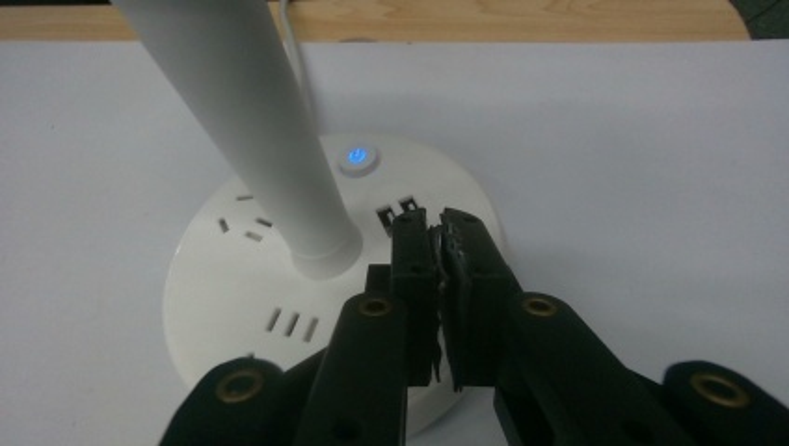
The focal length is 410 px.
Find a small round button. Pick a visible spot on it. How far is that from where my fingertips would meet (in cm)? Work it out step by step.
Where the fingertips would meet: pixel (425, 253), depth ≈ 11.2 cm
Small round button: pixel (360, 158), depth ≈ 15.4 cm
Ahead = object depth - fingertip depth = 15.4 - 11.2 = 4.2 cm
Right of the fingertips ≈ -2.2 cm
Down from the fingertips ≈ -3.3 cm
Straight-line distance = √(ahead² + right² + down²) = √(4.2² + (-2.2)² + (-3.3)²) = 5.8 cm
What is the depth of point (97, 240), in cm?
19.2
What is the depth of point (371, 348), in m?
0.063
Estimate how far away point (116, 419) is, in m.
0.142
